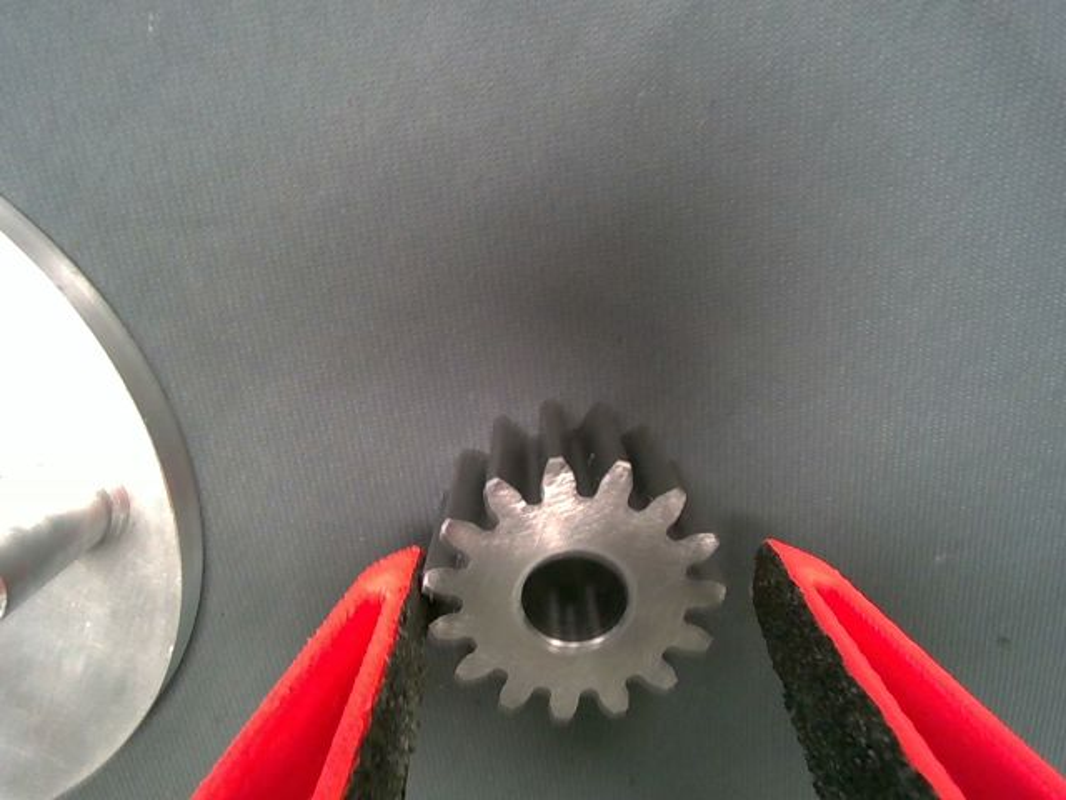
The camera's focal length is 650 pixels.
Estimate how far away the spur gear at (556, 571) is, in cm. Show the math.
Physical size ≈ 3.7 cm
Opposite edges: (449, 641), (682, 491)
Apparent size = sqrt((682 - 449)^2 + (641 - 491)^2) = 277 px
Distance = focal length * physical size / apparent size = 650 * 3.7 / 277 = 8.7 cm
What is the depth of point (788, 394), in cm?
10.4
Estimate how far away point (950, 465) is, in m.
0.109
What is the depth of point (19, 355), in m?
0.092
